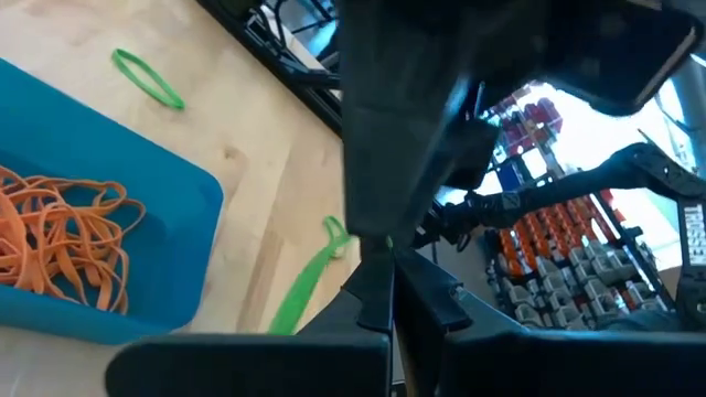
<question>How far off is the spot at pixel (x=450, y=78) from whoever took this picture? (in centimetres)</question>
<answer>The spot at pixel (x=450, y=78) sits about 9.7 centimetres away.</answer>
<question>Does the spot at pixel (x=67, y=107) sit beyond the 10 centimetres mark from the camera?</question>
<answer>Yep.</answer>
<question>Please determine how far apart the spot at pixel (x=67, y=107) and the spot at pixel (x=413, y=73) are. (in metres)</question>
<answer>Roughly 0.241 metres.</answer>
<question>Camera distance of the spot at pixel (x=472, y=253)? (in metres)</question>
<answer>About 3.599 metres from the camera.</answer>
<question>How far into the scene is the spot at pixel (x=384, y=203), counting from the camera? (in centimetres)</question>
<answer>9.6 centimetres.</answer>
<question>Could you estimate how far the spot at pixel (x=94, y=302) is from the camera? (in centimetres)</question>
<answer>23.4 centimetres.</answer>
